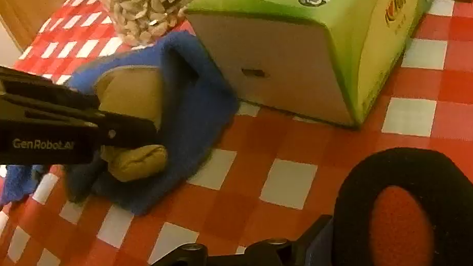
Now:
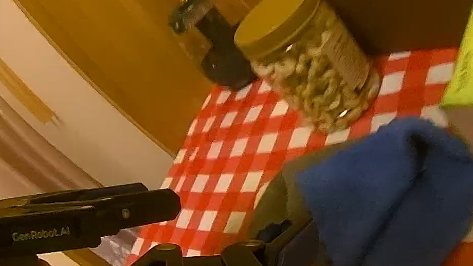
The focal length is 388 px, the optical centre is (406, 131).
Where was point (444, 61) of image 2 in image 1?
out of view
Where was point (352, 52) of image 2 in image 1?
out of view
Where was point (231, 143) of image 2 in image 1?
[63, 45]
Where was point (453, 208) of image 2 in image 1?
[190, 141]
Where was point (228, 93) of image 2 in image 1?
out of view
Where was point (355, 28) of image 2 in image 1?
out of view
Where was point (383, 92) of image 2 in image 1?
hidden
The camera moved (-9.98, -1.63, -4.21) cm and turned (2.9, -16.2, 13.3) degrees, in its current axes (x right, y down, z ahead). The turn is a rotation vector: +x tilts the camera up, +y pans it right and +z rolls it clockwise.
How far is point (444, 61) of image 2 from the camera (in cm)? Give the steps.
Match in image 1: out of view, so can't triangulate
Depth by eye ≈ 39.8 cm
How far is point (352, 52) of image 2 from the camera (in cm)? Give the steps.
Match in image 1: out of view, so can't triangulate
Depth by eye ≈ 38.1 cm
